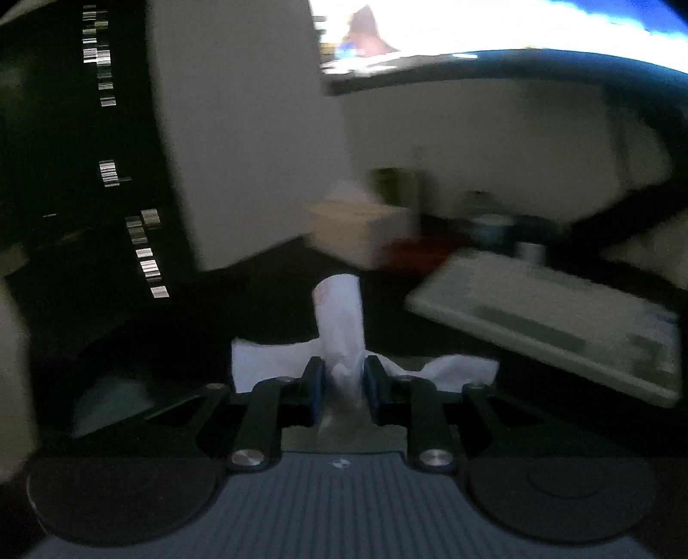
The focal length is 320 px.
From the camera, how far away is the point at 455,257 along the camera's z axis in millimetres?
409

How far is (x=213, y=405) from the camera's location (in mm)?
73

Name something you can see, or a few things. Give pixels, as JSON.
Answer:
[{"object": "folded white tissue", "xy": [339, 318]}]

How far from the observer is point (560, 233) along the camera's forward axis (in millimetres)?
459

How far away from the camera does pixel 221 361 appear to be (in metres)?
0.329

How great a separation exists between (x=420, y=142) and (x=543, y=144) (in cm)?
26.1

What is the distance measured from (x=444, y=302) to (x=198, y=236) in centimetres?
114.7

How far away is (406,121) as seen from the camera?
61.1 centimetres

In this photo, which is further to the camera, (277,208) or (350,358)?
(277,208)

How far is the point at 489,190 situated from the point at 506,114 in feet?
0.503

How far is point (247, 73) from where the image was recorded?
0.774 m

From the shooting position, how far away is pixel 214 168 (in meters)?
1.012

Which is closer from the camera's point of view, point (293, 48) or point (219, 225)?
point (293, 48)

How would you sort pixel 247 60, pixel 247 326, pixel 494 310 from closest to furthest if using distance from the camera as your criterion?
pixel 494 310
pixel 247 326
pixel 247 60

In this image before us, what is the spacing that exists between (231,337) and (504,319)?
12.01 inches

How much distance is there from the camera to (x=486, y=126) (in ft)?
1.617

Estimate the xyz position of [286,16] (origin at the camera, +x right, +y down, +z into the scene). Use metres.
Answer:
(-0.143, -0.707, 0.626)

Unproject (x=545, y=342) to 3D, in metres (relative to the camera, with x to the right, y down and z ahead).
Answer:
(0.194, 0.056, 0.257)
